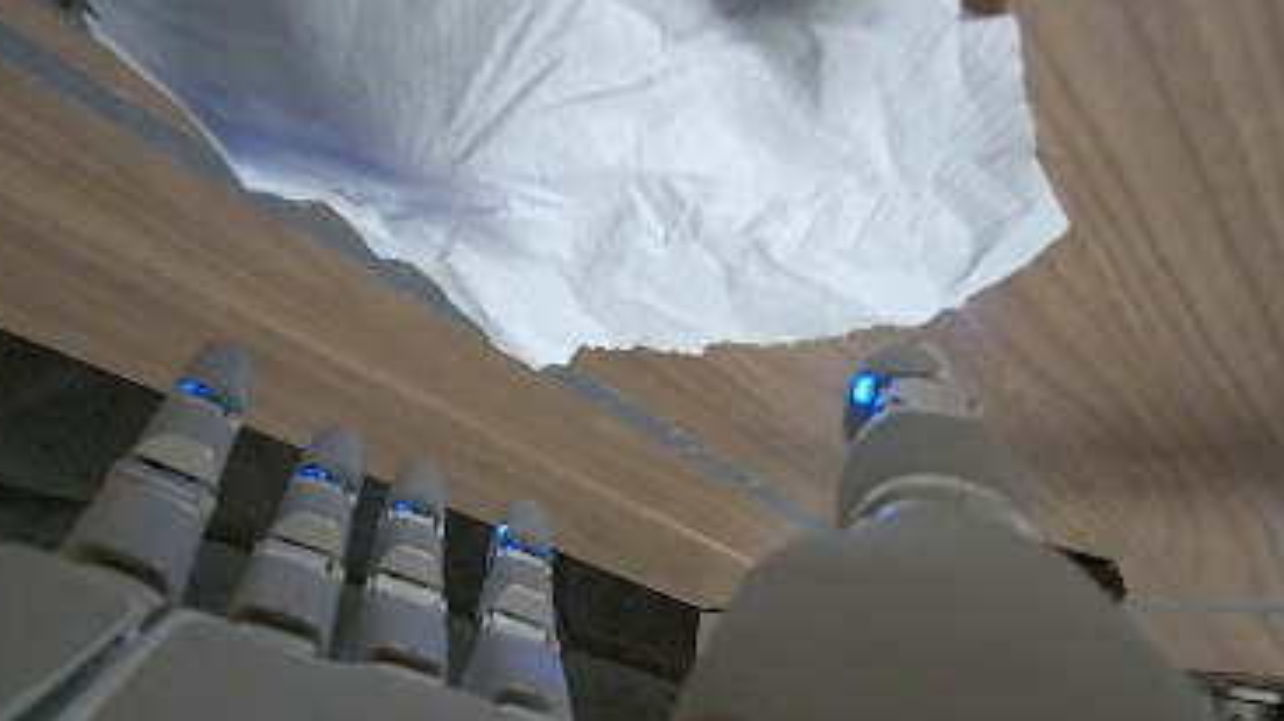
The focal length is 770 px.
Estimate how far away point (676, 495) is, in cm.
46.1
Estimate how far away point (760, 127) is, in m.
0.18
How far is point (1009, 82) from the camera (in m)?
0.15
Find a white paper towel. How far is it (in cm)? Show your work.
Position in the image: (600, 50)
Endpoints: (173, 96), (1023, 96)
Span in pixels = 1023 − 173 = 850 px
Real span ≈ 20.4 cm
Depth = focal length × real span / span in pixels = 770 × 20.4 / 850 = 18.5 cm
